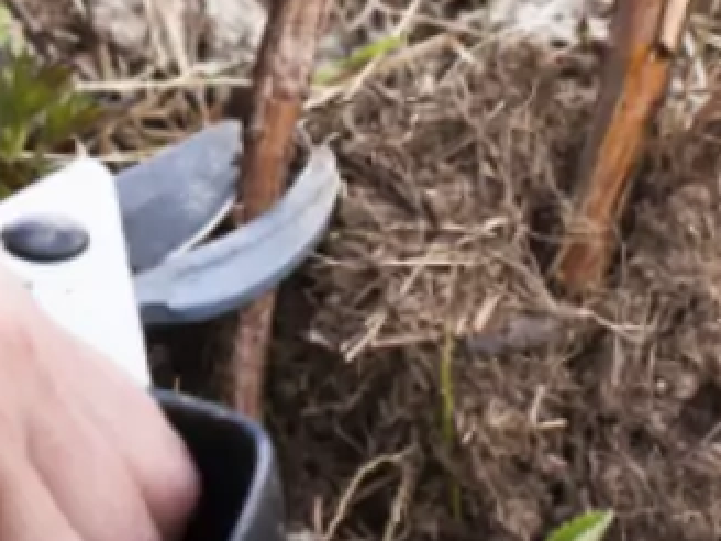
The white metal part: less than 10 inches from camera?
No.
Pixel (671,232) — depth? (in inches) Use a full sentence.
The distance from the camera to pixel (671,232) is 29.6 inches.
How much distance separates the camera from pixel (704,484)? (in inches) Use a full sentence.
By my estimate, pixel (704,484) is 28.6 inches from the camera.
What's the range from the camera to pixel (240,254)? (in inches) Use a full sentence.
From the lens, pixel (240,254) is about 28.5 inches away.
